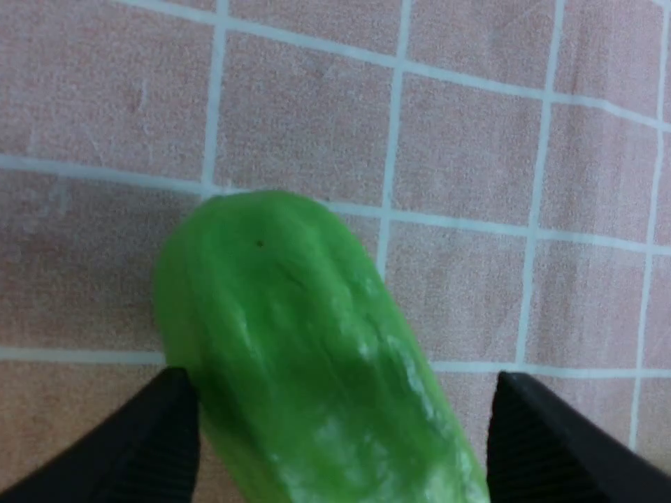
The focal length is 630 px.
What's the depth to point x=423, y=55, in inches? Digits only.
7

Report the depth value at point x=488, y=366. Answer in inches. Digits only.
7

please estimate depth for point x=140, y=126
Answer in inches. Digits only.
5

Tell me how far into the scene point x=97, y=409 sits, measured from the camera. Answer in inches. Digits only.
5

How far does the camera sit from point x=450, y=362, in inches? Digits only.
7

